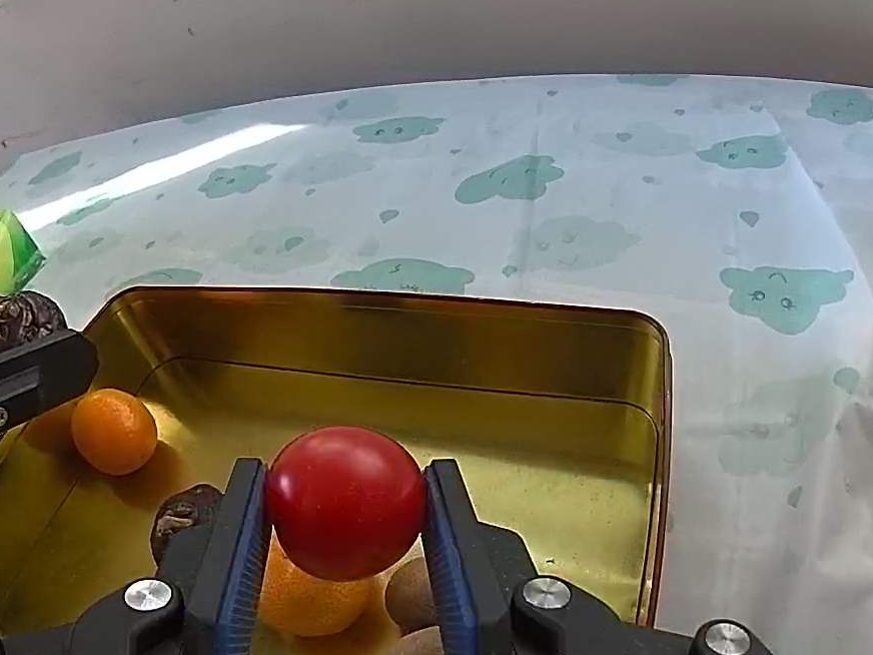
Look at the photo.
Query: The red tomato at column 345, row 496: how wide?
(A) 6 centimeters (B) 12 centimeters (C) 3 centimeters
Result: C
Query: I'd like to know which is nearer the camera: the small orange at column 111, row 428 or the red tomato at column 345, row 496.
(A) the red tomato (B) the small orange
Result: A
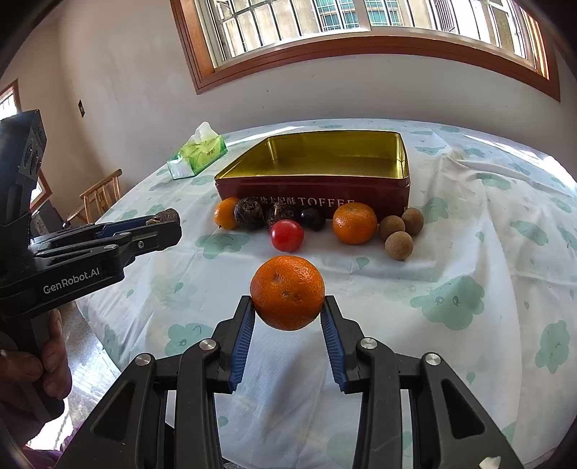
Query: The small orange at column 287, row 287: how wide?
(A) 8 centimeters (B) 4 centimeters (C) 16 centimeters
Result: B
Query: I'd like to know which is nearer the camera: the small orange at column 287, row 287 or the red tomato at column 287, row 235.
(A) the red tomato (B) the small orange
Result: B
